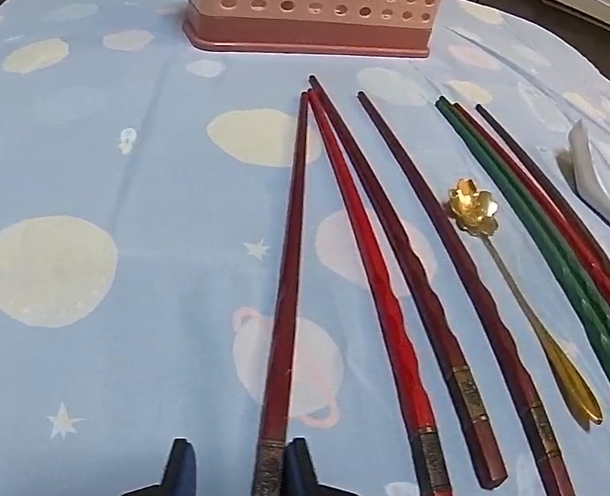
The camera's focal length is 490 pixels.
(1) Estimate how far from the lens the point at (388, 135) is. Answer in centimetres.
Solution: Roughly 24.7 centimetres from the viewpoint.
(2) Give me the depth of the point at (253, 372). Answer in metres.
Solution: The camera is 0.139 metres from the point at (253, 372).
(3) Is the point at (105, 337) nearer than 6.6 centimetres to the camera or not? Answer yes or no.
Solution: No.
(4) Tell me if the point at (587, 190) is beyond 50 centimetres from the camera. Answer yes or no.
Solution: No.
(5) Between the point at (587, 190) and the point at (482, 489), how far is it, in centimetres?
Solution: I'd say 20.3 centimetres.
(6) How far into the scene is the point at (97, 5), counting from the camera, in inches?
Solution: The point at (97, 5) sits about 13.7 inches away.
